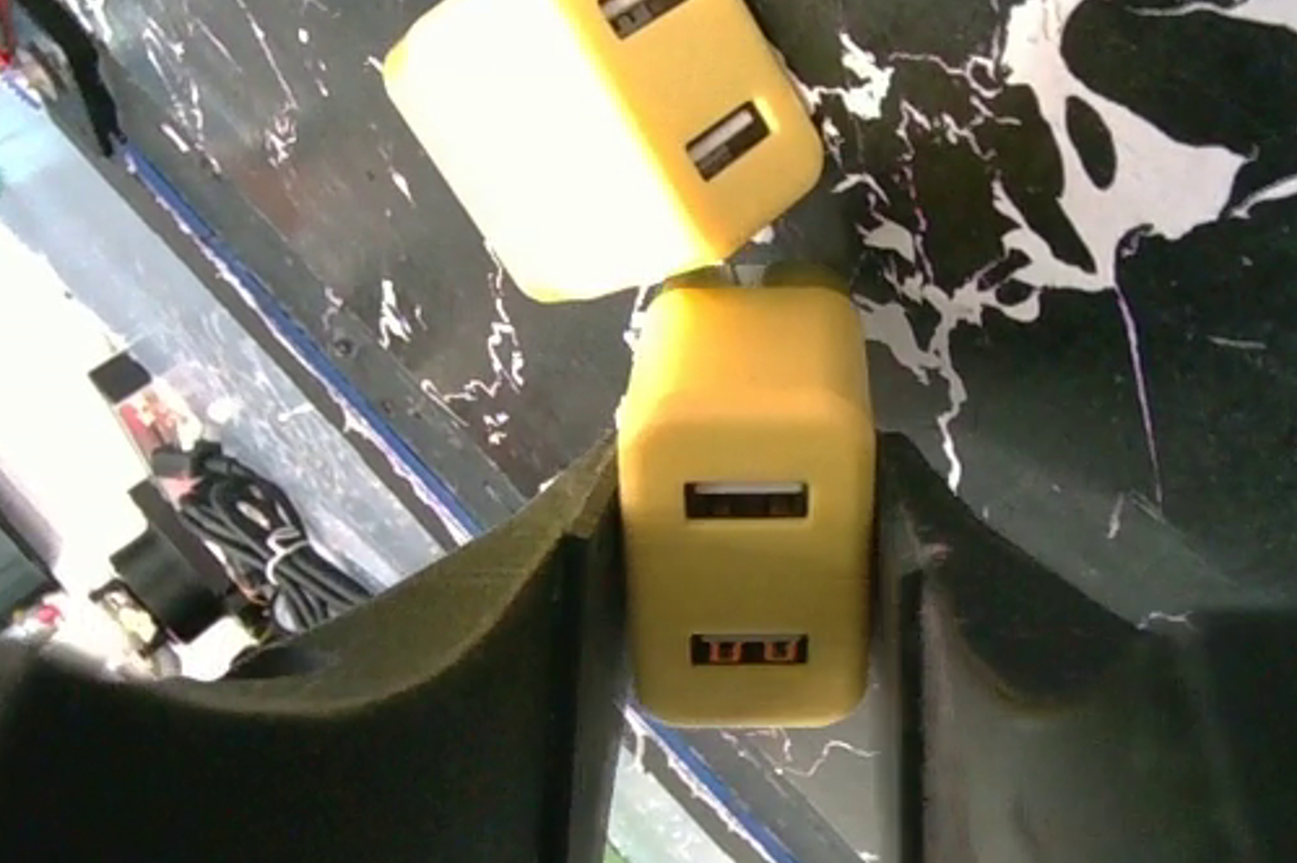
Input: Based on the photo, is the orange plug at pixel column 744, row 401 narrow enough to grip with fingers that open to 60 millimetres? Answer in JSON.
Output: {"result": true}
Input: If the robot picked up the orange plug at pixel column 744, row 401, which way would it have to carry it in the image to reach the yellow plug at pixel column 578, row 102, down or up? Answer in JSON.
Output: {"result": "up"}
